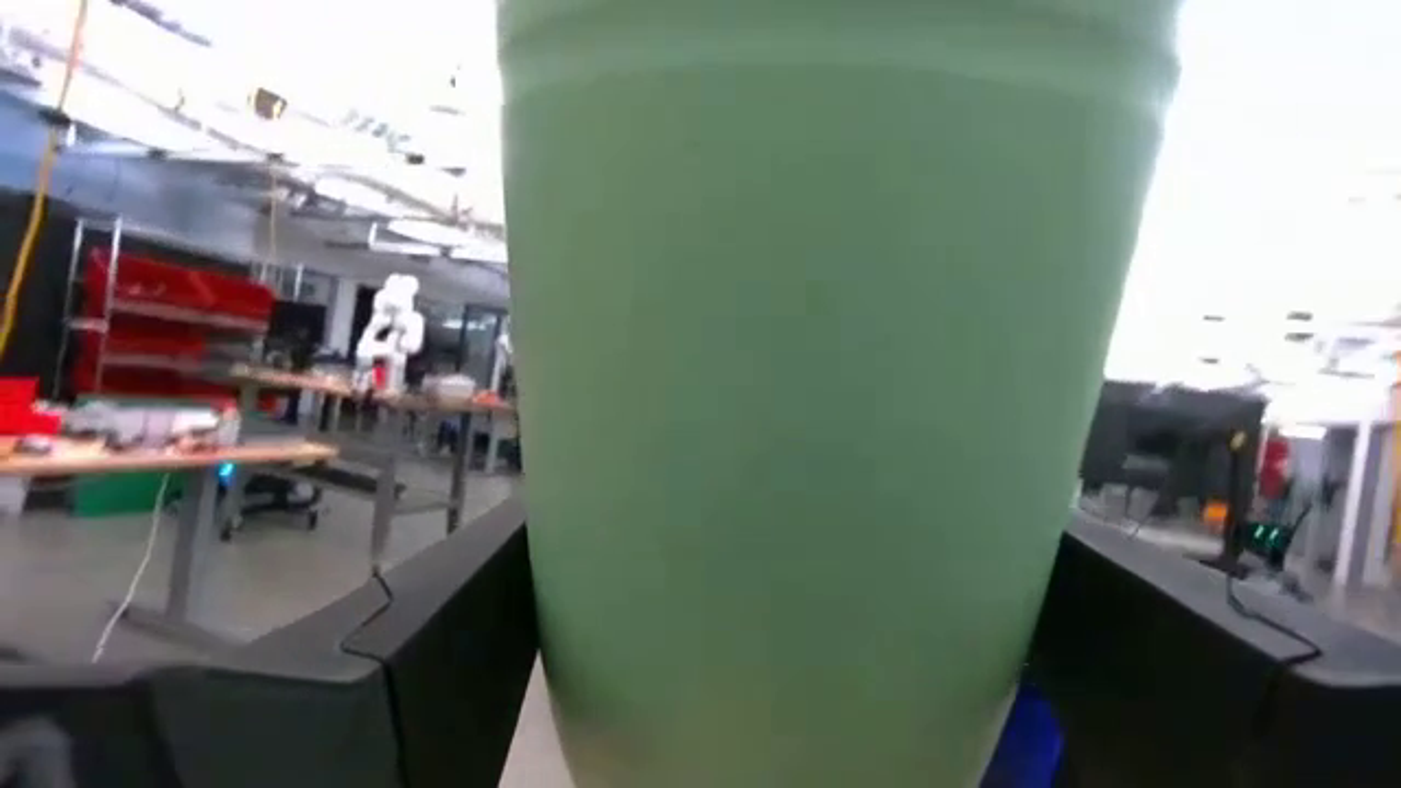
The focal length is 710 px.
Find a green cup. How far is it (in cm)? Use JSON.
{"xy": [828, 375], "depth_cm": 5.9}
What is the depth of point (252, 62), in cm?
425.5
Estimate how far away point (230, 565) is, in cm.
349.5
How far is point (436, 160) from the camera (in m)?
5.033
